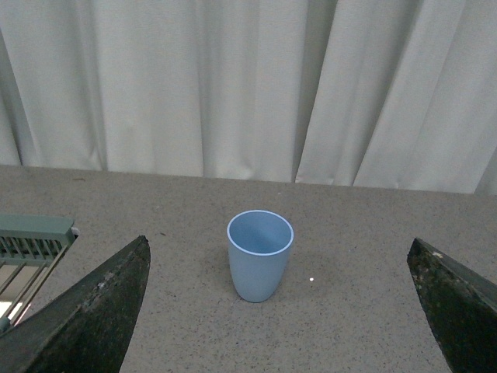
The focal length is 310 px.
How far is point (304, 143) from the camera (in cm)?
62.5
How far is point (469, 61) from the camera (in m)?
0.523
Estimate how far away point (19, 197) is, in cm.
56.9
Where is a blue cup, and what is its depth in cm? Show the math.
Position in the image: (259, 235)
Edge pixels: (260, 210), (260, 301)
Size in pixels = 301 - 210 = 91 px
Real size ≈ 11.8 cm
Distance = focal length × real size / size in pixels = 310 × 11.8 / 91 = 40.2 cm
